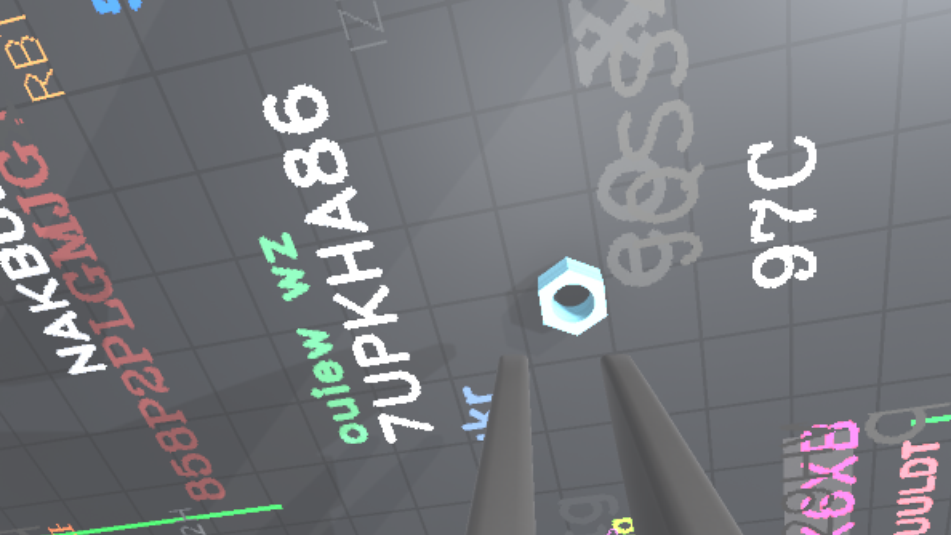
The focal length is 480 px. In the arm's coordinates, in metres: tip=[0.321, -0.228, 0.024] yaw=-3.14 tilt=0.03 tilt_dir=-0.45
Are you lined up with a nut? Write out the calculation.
Nut: at (572, 313)
Going straight down, the gripper lands at: (554, 279)
Gap right in the picture ~ 0.005 m
Gap up in the picture ~ -0.010 m
Picture right, in the arm's axes = (cos(yaw), sin(yaw)) = (cos(-3.14), sin(-3.14)) = (-1.000, -0.002)
Picture up, in the arm's axes = (-sin(yaw), cos(yaw)) = (0.002, -1.000)
Move = gap right * picture right + gap up * picture up = 0.005 * (-1.000, -0.002) + (-0.010) * (0.002, -1.000) = (-0.005, 0.010) m
Target = tip + move = (0.321, -0.228) + (-0.005, 0.010) = (0.316, -0.218) m
Distance to move = sqrt((-0.005)**2 + 0.010**2) = 0.011 m
Lined up (within 0.02 m)? 0.011 < 0.02, so yes
